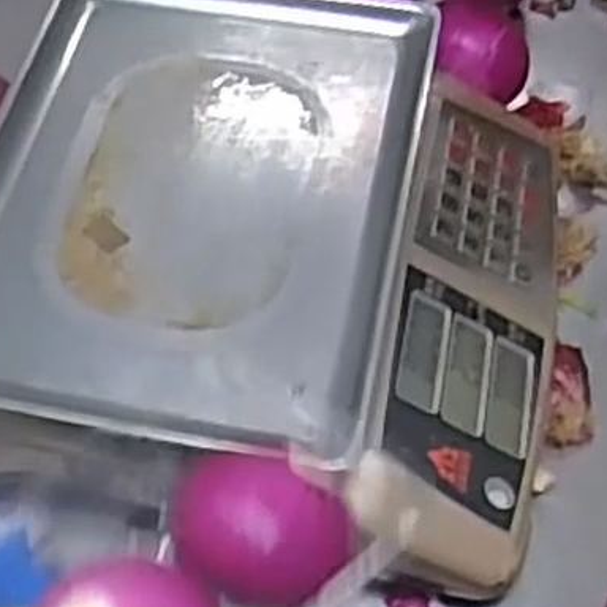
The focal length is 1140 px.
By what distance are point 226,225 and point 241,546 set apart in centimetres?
25.8

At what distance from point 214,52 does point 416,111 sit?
0.131 meters

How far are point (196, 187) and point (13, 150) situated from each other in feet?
0.352

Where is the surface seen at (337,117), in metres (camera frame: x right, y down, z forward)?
(0.019, -0.108, 0.677)

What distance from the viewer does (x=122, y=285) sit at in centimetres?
61.2

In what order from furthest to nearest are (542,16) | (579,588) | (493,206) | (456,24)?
(542,16) > (456,24) > (493,206) > (579,588)

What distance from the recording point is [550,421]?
2.245 ft

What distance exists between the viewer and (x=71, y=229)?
0.627 metres

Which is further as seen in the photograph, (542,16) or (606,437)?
(542,16)

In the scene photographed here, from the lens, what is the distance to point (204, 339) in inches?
23.40

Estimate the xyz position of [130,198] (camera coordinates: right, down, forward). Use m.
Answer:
(-0.098, -0.060, 0.644)

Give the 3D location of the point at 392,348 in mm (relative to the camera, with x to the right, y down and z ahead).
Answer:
(47, 24, 616)

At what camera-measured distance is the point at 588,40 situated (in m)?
0.888

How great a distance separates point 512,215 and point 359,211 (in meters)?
0.123

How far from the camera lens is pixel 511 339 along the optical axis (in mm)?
671

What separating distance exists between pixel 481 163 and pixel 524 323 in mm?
106

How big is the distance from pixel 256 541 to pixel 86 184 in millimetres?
297

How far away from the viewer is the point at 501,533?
588 millimetres

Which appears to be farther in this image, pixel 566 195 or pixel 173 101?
pixel 566 195

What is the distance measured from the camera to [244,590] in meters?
0.414

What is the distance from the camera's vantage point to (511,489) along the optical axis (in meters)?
0.615

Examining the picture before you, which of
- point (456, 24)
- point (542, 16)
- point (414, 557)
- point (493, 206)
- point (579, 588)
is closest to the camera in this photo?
point (414, 557)

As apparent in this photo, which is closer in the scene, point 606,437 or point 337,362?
point 337,362
